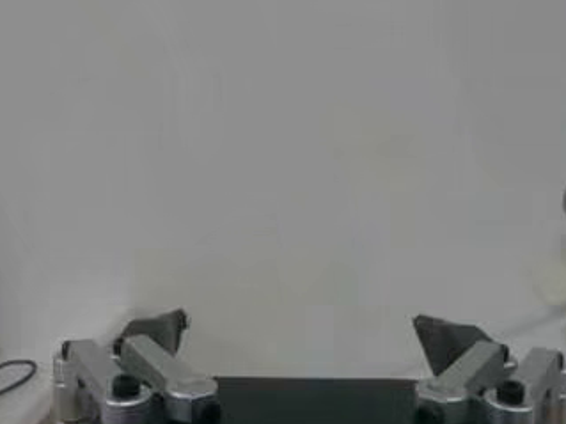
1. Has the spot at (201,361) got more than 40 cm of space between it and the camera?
Yes.
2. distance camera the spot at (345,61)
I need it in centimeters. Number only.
66.9
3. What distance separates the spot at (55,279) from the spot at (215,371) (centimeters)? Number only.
24.7
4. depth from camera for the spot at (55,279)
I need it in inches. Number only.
30.9
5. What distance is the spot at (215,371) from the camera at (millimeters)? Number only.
773
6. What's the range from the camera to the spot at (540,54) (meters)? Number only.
0.632
